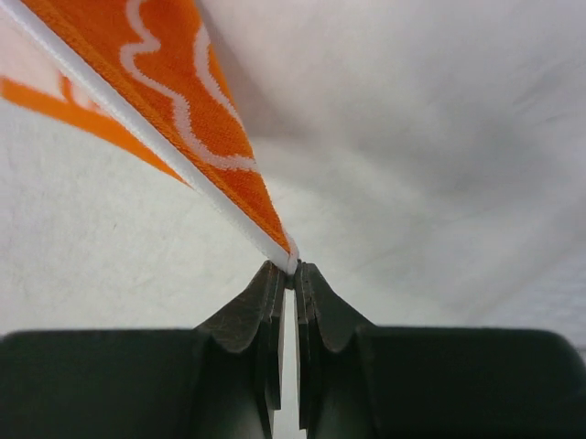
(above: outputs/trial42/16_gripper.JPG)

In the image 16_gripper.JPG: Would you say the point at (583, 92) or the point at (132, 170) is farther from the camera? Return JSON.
{"result": "point at (132, 170)"}

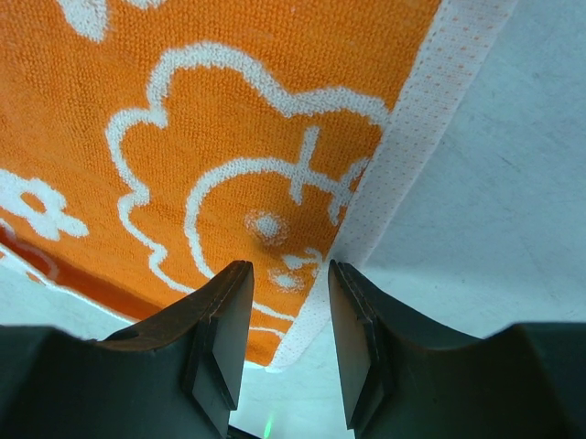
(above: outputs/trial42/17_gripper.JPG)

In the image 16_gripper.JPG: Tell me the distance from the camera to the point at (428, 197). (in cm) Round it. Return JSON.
{"result_cm": 23}

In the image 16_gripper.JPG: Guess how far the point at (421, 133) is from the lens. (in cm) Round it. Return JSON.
{"result_cm": 21}

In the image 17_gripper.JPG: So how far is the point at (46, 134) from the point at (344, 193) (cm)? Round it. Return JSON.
{"result_cm": 12}

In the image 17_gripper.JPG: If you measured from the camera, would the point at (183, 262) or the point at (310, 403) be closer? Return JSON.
{"result": "point at (183, 262)"}

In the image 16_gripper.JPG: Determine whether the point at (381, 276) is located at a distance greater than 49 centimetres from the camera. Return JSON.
{"result": false}

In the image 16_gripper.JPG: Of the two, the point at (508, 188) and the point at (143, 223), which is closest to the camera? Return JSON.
{"result": "point at (508, 188)"}

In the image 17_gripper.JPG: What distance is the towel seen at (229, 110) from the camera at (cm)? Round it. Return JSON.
{"result_cm": 11}

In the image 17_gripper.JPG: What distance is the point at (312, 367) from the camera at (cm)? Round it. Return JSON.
{"result_cm": 24}

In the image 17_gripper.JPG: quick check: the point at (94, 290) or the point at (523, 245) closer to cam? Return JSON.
{"result": "point at (523, 245)"}

